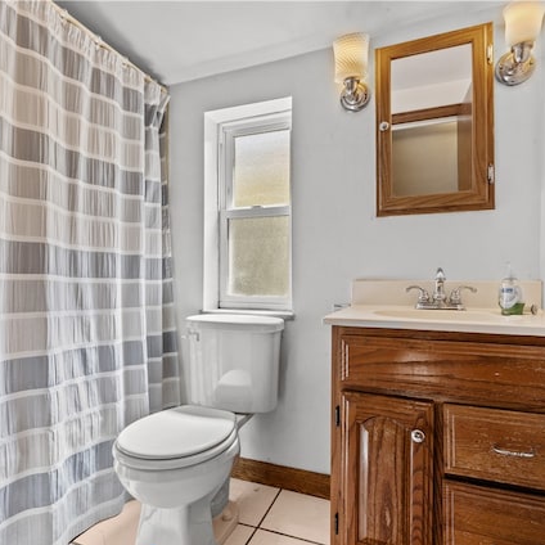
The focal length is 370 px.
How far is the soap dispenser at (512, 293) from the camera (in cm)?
123.2
